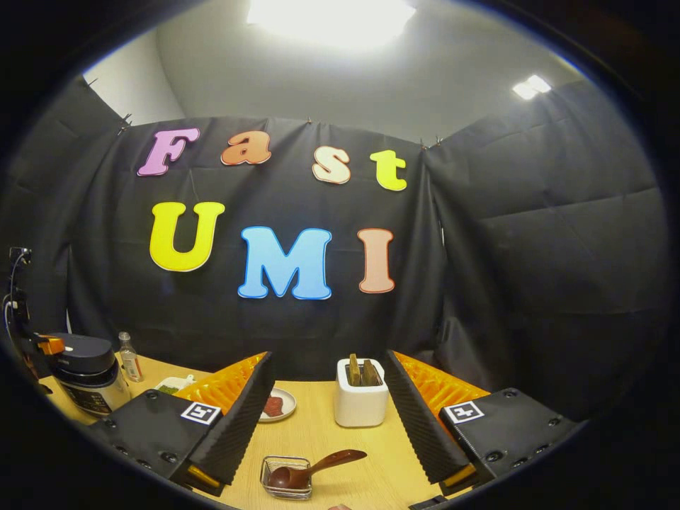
Input: What's the range from the camera to the point at <296, 283>? Round it.
Output: 0.91 m.
Input: I want to know how far the point at <432, 126> is from the camera. Round it.
Output: 1.92 m.
Input: Next, the distance between the point at <388, 138> and the point at <296, 283>. Round it.
Output: 1.18 m.
Input: Looking at this photo, what's the depth of the point at <388, 138>? Round it.
Output: 1.29 m.
Input: Estimate how far from the lens the point at <140, 217> is. Round it.
Output: 0.71 m.
Input: What distance separates the point at <140, 217> from the point at <390, 235>? Round it.
Output: 1.21 m.
